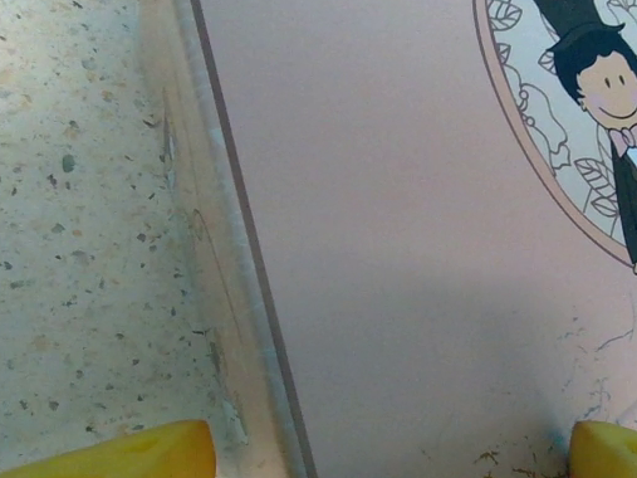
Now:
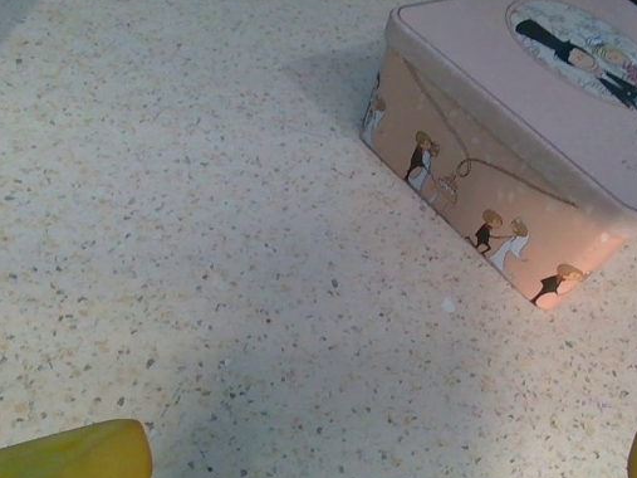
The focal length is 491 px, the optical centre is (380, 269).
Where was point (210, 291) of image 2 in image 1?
out of view
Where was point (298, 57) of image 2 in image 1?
out of view
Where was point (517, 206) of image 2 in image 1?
hidden
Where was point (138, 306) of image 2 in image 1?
out of view
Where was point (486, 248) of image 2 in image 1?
hidden
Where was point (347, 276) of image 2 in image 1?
[99, 154]
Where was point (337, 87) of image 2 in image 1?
out of view
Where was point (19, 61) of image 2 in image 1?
out of view
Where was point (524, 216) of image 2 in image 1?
hidden
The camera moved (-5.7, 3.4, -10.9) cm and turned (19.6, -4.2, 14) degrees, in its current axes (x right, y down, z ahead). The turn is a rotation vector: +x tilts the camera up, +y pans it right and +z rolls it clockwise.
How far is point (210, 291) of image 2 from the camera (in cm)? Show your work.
Same point in image 1: out of view, so can't triangulate
Depth ≈ 23.6 cm
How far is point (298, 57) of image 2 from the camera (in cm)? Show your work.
Same point in image 1: out of view, so can't triangulate
Depth ≈ 37.1 cm
